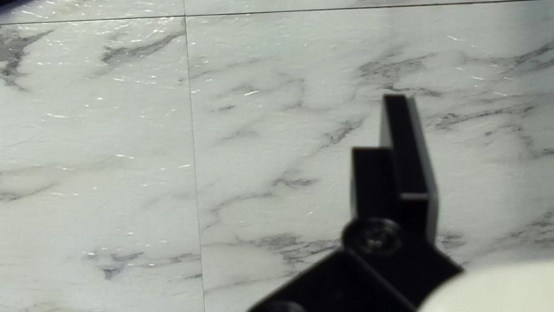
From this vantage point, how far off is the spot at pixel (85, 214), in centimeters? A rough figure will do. 54
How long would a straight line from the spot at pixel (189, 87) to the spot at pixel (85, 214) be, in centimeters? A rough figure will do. 14
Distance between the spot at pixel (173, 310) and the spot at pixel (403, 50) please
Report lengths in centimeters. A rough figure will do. 28
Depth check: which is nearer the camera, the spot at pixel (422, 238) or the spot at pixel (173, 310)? spot at pixel (422, 238)
